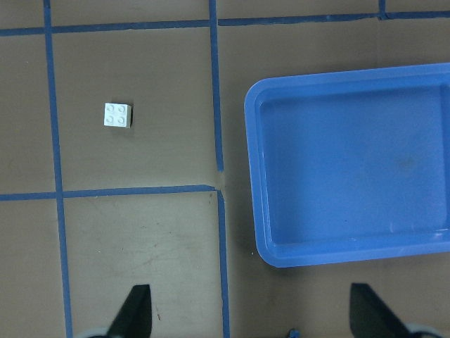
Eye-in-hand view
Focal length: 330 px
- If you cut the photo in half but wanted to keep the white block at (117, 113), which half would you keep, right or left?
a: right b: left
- b: left
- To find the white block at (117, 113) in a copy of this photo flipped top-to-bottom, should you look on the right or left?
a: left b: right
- a: left
